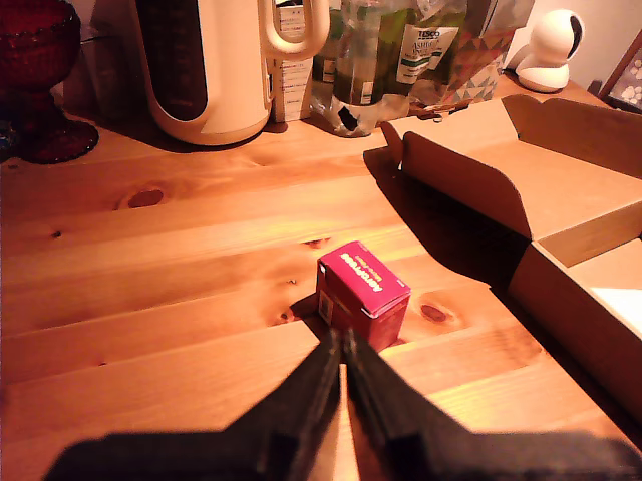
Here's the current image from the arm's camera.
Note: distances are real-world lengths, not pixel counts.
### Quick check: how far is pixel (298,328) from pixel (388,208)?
18.2 centimetres

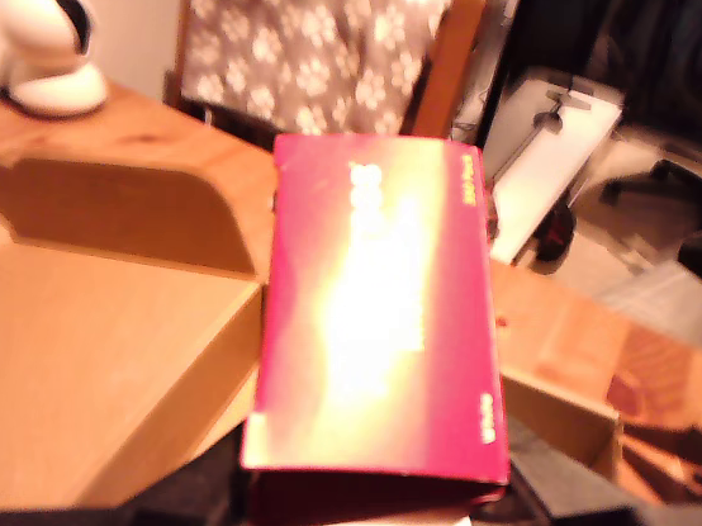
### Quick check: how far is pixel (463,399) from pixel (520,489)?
1.8 centimetres

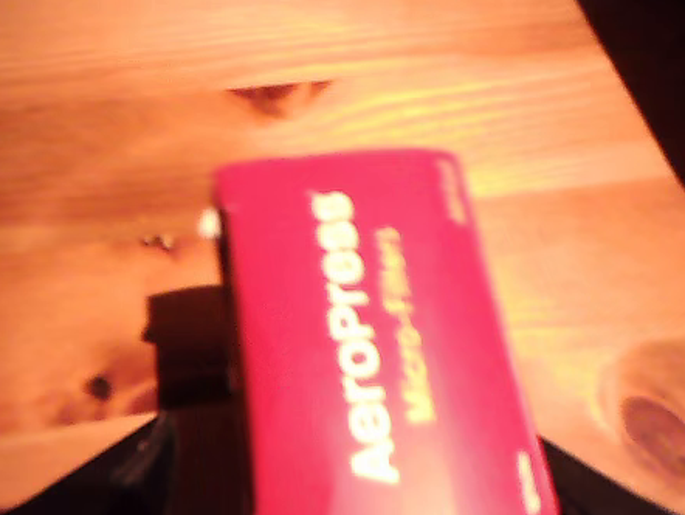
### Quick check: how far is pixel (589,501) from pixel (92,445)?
9.5 centimetres

